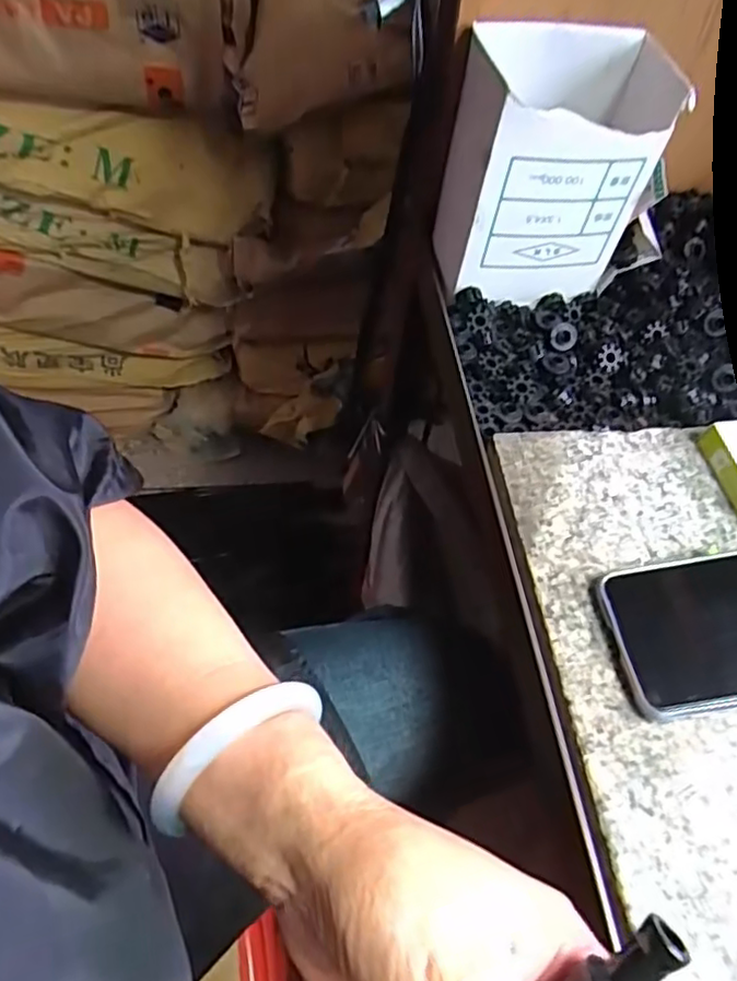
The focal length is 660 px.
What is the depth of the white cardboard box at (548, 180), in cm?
45.6
